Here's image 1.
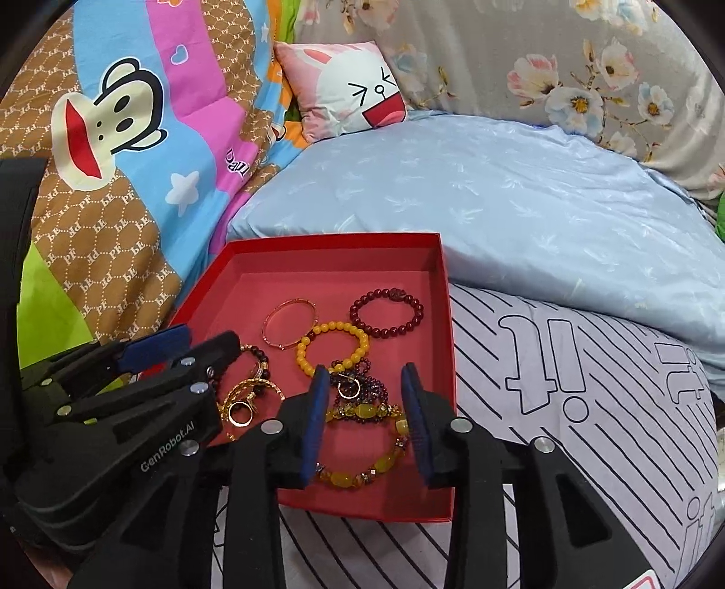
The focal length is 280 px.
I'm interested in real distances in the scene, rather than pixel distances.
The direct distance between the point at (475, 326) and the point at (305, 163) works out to 0.461 metres.
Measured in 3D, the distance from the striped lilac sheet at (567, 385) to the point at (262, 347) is 0.273 metres.
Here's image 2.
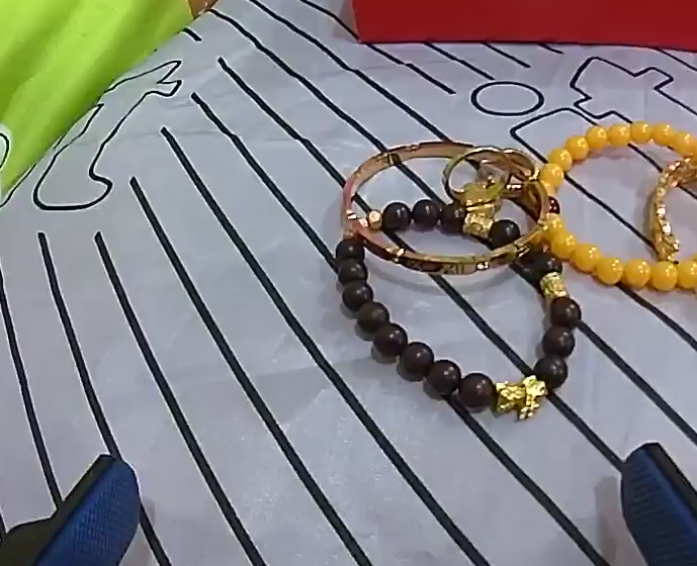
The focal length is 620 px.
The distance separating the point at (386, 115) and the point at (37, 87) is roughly 0.157 metres.
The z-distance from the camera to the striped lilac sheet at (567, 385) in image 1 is 0.181 metres.
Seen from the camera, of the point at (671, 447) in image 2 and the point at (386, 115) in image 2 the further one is the point at (386, 115) in image 2.
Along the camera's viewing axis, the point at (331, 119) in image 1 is 0.619 metres out.
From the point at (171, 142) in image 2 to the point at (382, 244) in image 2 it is 0.098 metres.
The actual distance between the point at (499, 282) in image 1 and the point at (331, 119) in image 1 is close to 0.627 metres.
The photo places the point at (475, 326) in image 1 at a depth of 0.240 metres.
